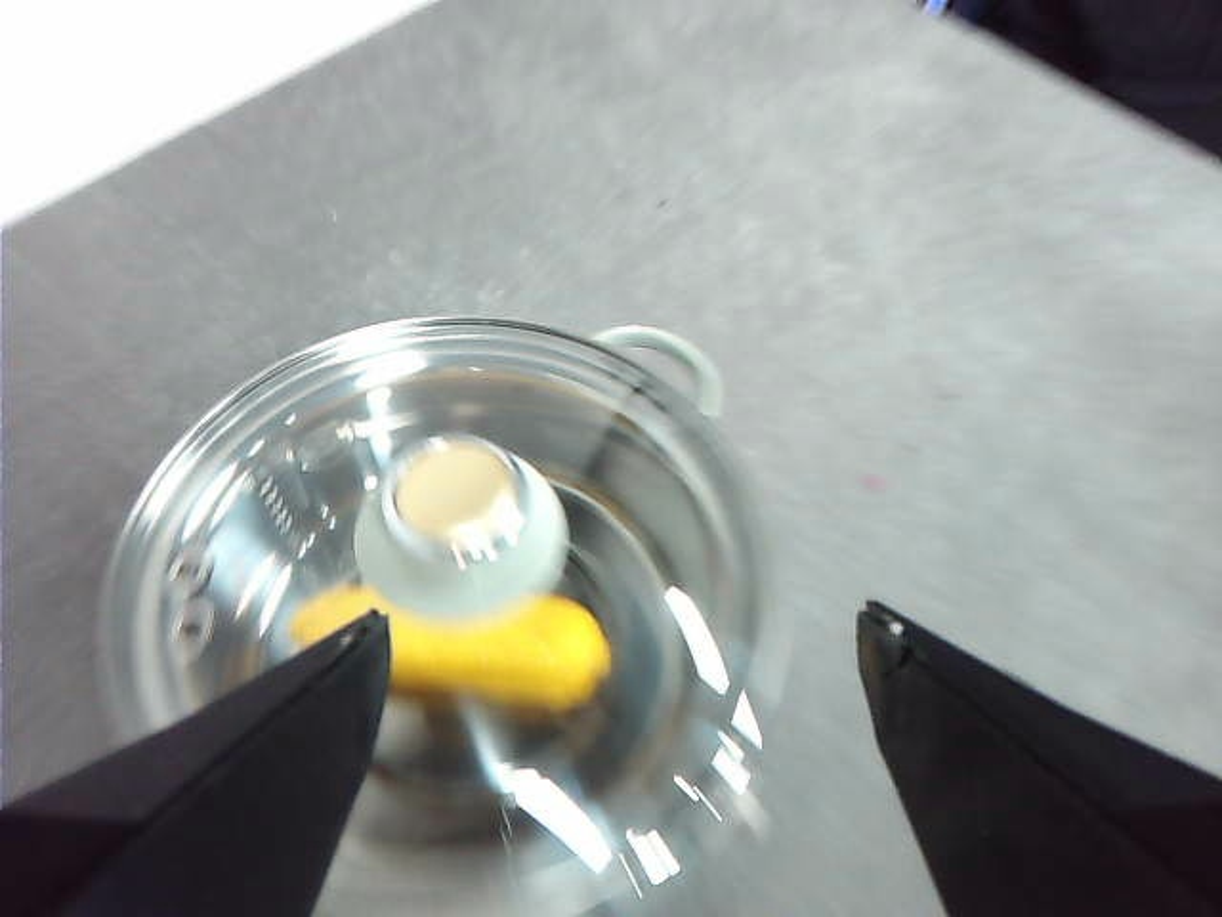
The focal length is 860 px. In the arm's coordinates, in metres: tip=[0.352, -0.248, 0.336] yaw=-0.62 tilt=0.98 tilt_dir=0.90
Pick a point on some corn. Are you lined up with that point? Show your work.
Corn: pixel (501, 652)
Spot straight below the gripper: (592, 867)
Error right in the image ≈ -0.038 m
Error up in the image ≈ 0.087 m
Image right, in the arm's axes = (cos(yaw), sin(yaw)) = (cos(-0.62), sin(-0.62)) = (0.814, -0.581)
Image up, in the arm's axes = (-sin(yaw), cos(yaw)) = (0.581, 0.814)
Move = error right × image right + error up × image up = -0.038 × (0.814, -0.581) + 0.087 × (0.581, 0.814) = (0.020, 0.093) m
Target = tip + move = (0.352, -0.248) + (0.020, 0.093) = (0.372, -0.155) m
Distance to move = √(0.020² + 0.093²) = 0.095 m
Lined up (within 0.02 m)? 0.095 ≥ 0.02, so no
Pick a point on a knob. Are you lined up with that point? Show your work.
Knob: pixel (459, 526)
Spot straight below the gripper: (592, 867)
Error right in the image ≈ -0.045 m
Error up in the image ≈ 0.086 m
Image right, in the arm's axes = (cos(yaw), sin(yaw)) = (cos(-0.62), sin(-0.62)) = (0.814, -0.581)
Image up, in the arm's axes = (-sin(yaw), cos(yaw)) = (0.581, 0.814)
Move = error right × image right + error up × image up = -0.045 × (0.814, -0.581) + 0.086 × (0.581, 0.814) = (0.013, 0.096) m
Target = tip + move = (0.352, -0.248) + (0.013, 0.096) = (0.365, -0.152) m
Distance to move = √(0.013² + 0.096²) = 0.097 m
Lined up (within 0.02 m)? 0.097 ≥ 0.02, so no
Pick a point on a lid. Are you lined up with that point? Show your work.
Lid: pixel (247, 518)
Spot straight below the gripper: (592, 867)
Error right in the image ≈ -0.139 m
Error up in the image ≈ 0.128 m
Image right, in the arm's axes = (cos(yaw), sin(yaw)) = (cos(-0.62), sin(-0.62)) = (0.814, -0.581)
Image up, in the arm's axes = (-sin(yaw), cos(yaw)) = (0.581, 0.814)
Move = error right × image right + error up × image up = -0.139 × (0.814, -0.581) + 0.128 × (0.581, 0.814) = (-0.039, 0.185) m
Target = tip + move = (0.352, -0.248) + (-0.039, 0.185) = (0.313, -0.063) m
Distance to move = √((-0.039)² + 0.185²) = 0.189 m
Lined up (within 0.02 m)? 0.189 ≥ 0.02, so no
